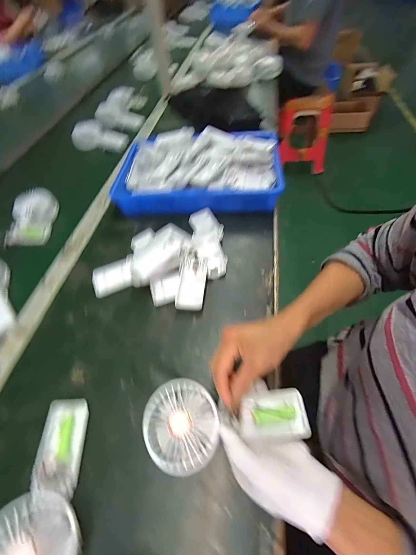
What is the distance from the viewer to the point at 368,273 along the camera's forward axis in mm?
348

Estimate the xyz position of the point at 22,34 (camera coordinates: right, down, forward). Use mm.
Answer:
(-1254, -1639, 1698)

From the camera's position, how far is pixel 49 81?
1.433 meters

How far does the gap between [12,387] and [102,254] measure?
25.8cm

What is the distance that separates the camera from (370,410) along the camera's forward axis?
26.6cm

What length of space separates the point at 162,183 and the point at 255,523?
1.871 ft

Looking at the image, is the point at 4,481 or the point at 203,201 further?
the point at 203,201

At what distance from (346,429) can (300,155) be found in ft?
6.275

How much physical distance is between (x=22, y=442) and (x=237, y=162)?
1.872 feet

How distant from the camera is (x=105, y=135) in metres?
0.844

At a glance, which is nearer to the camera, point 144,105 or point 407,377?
point 407,377

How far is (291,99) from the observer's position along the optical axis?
1638mm

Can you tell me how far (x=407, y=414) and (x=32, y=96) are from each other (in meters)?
1.984

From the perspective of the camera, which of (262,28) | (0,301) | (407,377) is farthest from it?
(262,28)

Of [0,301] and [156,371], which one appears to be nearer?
[156,371]

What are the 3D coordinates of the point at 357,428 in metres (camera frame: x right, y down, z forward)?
(0.173, 0.174, 0.291)

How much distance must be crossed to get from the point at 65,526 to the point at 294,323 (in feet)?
1.052

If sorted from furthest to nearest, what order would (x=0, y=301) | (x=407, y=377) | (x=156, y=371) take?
(x=0, y=301), (x=156, y=371), (x=407, y=377)

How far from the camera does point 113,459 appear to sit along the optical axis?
0.998 ft

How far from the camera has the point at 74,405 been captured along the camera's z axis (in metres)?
0.337

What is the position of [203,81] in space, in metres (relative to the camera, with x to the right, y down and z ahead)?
(-0.020, -0.836, 1.071)

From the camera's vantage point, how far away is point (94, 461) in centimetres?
30.2

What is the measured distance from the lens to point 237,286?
1.493ft
